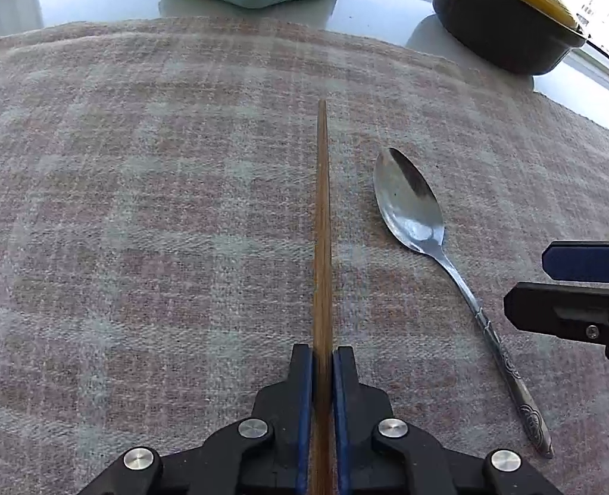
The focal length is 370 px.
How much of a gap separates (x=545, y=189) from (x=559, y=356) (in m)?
0.115

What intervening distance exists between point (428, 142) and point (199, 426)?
182 millimetres

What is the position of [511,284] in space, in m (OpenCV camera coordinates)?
(0.103, 0.018, 0.162)

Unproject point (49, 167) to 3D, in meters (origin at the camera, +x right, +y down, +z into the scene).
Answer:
(-0.124, -0.040, 0.144)

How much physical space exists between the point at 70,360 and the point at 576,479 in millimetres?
233

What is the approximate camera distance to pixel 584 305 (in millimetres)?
94

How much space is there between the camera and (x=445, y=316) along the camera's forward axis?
0.480ft

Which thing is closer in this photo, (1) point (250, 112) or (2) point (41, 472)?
(2) point (41, 472)

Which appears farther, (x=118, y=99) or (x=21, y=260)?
(x=118, y=99)

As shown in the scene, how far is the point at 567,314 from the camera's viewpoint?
9.8cm

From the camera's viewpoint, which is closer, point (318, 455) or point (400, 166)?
point (318, 455)

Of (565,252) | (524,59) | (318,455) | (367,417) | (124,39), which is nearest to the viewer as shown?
(367,417)

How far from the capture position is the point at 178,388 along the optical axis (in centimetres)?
11.4

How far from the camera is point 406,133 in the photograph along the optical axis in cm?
19.6

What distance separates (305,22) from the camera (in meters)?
0.243

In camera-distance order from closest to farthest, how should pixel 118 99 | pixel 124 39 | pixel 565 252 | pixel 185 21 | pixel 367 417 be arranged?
pixel 367 417
pixel 565 252
pixel 118 99
pixel 124 39
pixel 185 21

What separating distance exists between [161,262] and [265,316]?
0.149 ft

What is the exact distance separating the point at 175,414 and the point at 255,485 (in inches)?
2.22

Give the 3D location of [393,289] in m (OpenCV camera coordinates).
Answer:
(0.036, 0.017, 0.147)

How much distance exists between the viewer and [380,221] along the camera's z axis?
0.163 m

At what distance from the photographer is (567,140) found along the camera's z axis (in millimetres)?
247

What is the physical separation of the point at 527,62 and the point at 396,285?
28.3cm

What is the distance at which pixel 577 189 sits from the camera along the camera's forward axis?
0.216m
